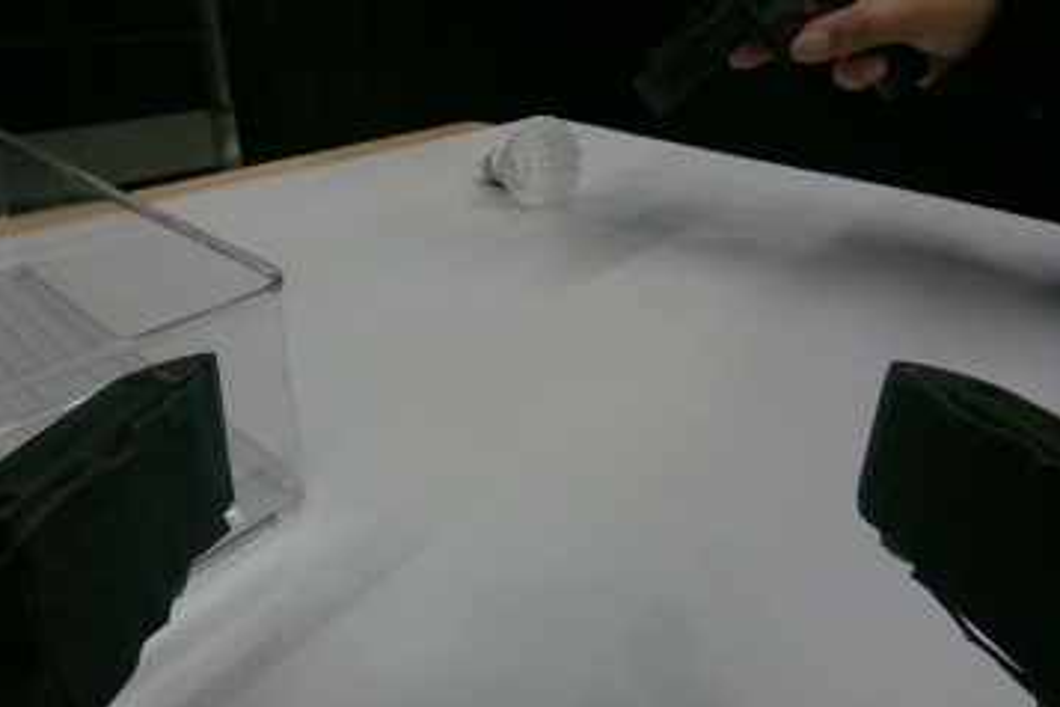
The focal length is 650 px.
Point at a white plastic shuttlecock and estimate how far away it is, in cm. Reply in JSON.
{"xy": [532, 164], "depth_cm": 46.9}
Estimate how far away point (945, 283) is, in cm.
38.9
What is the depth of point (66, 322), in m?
0.295
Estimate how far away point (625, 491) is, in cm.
22.1
